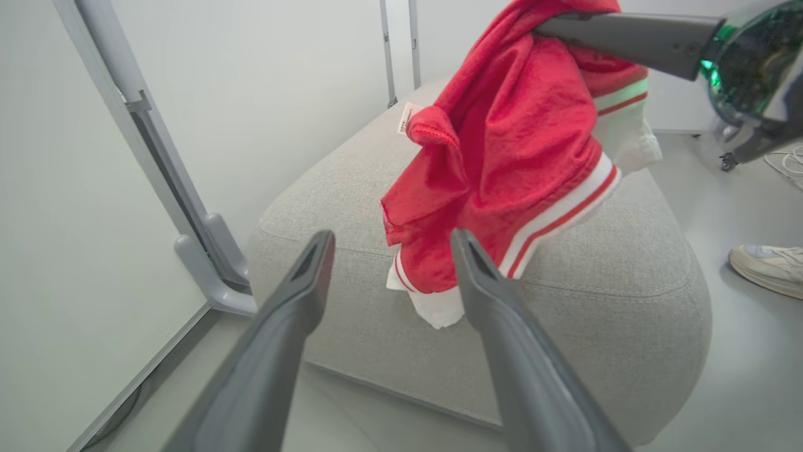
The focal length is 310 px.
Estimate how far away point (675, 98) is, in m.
1.159
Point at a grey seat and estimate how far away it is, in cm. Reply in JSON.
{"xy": [615, 289], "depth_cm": 26.7}
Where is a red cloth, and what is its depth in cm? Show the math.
Pixel: (511, 151)
Opposite edges: (444, 88), (568, 192)
Size in pixels = √((568 − 444)² + (192 − 88)²) = 162 px
Actual size ≈ 8.7 cm
Depth = focal length × actual size ÷ size in pixels = 310 × 8.7 ÷ 162 = 16.6 cm
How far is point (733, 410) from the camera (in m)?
0.429
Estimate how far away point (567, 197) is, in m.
0.150
